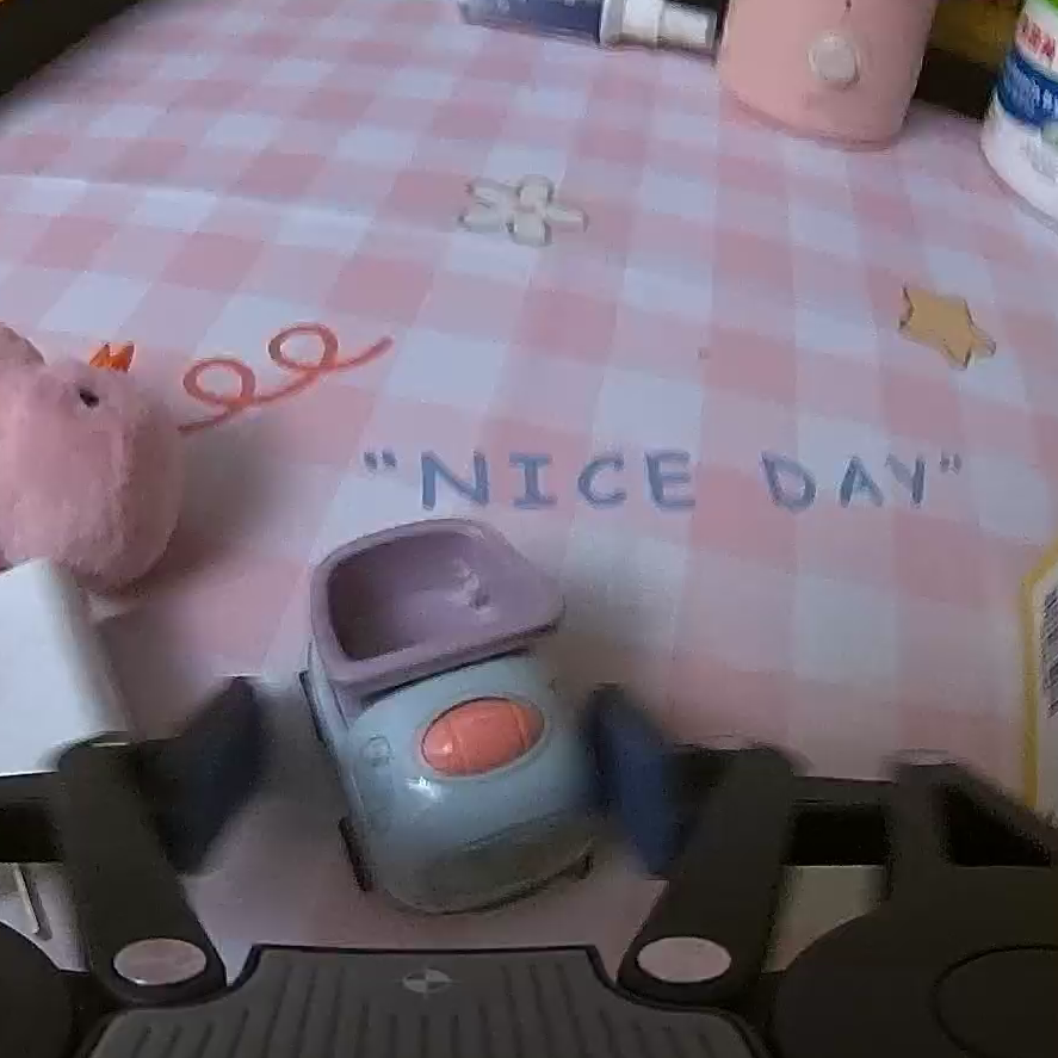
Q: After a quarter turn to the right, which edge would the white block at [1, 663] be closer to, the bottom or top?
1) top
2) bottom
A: 1) top
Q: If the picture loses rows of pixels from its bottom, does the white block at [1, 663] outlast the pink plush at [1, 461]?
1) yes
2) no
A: 2) no
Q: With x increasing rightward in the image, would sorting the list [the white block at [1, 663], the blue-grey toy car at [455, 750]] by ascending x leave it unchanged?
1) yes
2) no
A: 1) yes
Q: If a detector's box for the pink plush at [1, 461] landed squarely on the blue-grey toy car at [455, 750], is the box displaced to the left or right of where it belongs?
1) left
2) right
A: 2) right
